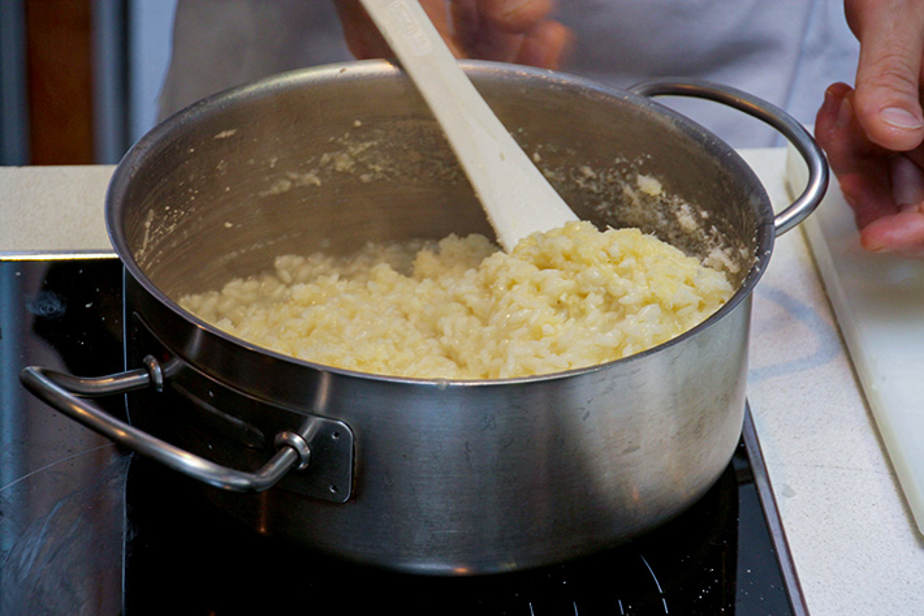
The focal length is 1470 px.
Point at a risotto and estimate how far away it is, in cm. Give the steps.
Location: (473, 304)
Opposite edges: (191, 311), (730, 292)
Apparent size = √((730 − 191)² + (311 − 292)²) = 539 px
Physical size ≈ 20.6 cm
Depth = focal length × physical size ÷ apparent size = 1470 × 20.6 ÷ 539 = 56.2 cm
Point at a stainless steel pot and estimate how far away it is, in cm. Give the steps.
Location: (413, 426)
Opposite edges: (22, 374), (745, 328)
Apparent size = √((745 − 22)² + (374 − 328)²) = 724 px
Physical size ≈ 23.8 cm
Depth = focal length × physical size ÷ apparent size = 1470 × 23.8 ÷ 724 = 48.3 cm
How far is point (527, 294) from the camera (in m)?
0.55
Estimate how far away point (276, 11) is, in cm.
82.7
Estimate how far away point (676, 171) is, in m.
0.60
